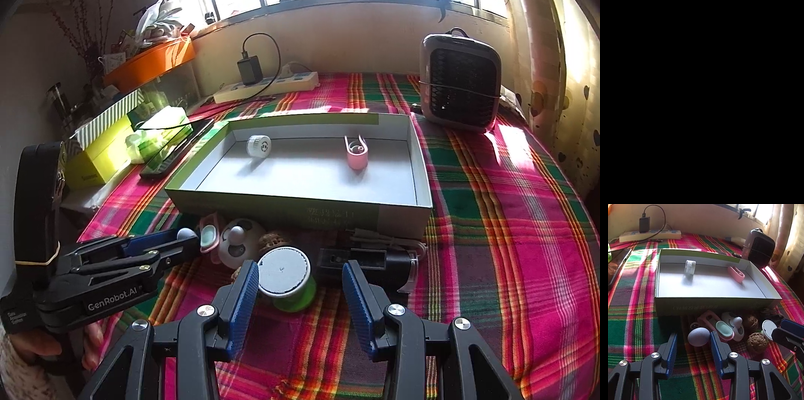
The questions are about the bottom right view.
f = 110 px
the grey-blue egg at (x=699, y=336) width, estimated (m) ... 0.025
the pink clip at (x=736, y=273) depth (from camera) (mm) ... 227
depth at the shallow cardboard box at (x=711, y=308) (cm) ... 14.5
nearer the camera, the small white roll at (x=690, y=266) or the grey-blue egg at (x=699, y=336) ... grey-blue egg
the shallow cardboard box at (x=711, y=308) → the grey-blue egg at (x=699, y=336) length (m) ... 0.049
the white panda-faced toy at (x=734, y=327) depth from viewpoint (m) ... 0.128
